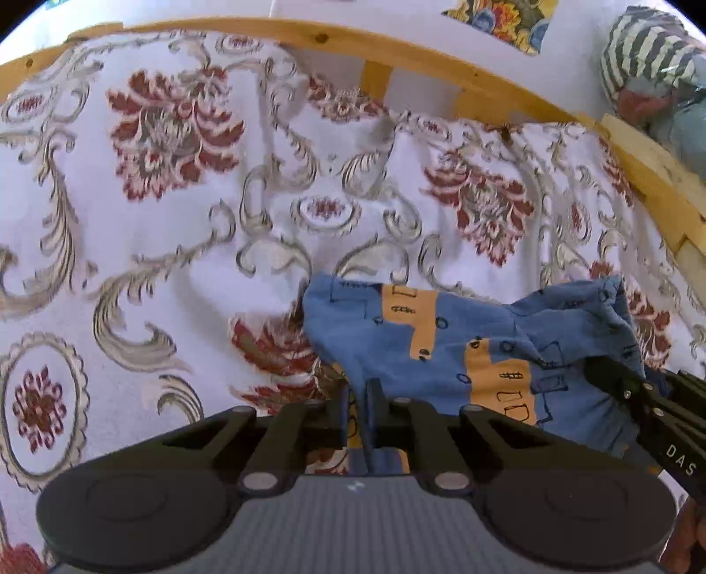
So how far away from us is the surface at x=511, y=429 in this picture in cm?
Roughly 8.0 cm

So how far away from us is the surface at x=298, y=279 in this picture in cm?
Roughly 24.8 cm

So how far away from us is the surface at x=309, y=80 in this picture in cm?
Roughly 39.3 cm

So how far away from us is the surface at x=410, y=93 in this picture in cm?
Roughly 50.2 cm

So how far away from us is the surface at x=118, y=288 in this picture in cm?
Roughly 18.8 cm

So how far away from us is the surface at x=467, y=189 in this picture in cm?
Roughly 35.7 cm

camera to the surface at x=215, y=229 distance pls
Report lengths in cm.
Roughly 24.9 cm

